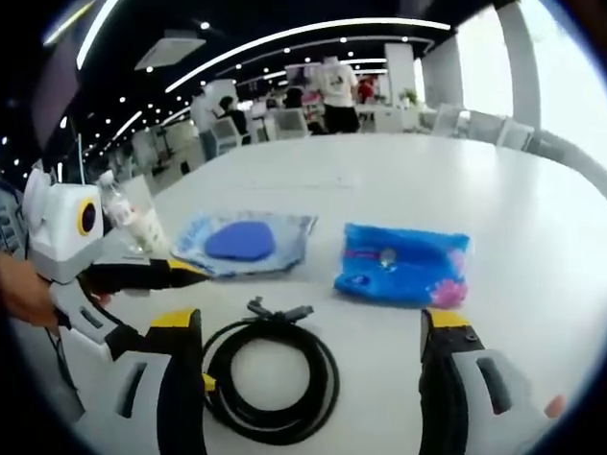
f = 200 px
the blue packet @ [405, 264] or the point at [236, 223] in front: The blue packet @ [405, 264]
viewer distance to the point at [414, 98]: 2.3m
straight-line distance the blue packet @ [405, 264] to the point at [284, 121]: 2.6m
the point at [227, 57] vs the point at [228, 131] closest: The point at [228, 131]
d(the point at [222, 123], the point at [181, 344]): 3.0m
